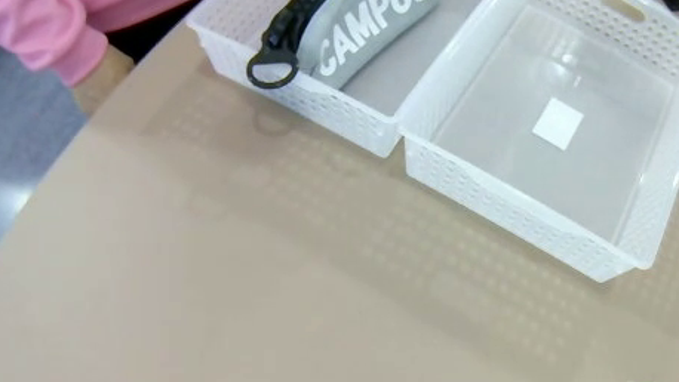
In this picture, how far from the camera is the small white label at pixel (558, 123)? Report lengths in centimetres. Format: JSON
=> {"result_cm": 48.9}
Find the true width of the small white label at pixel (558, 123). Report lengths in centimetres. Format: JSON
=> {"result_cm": 3.5}
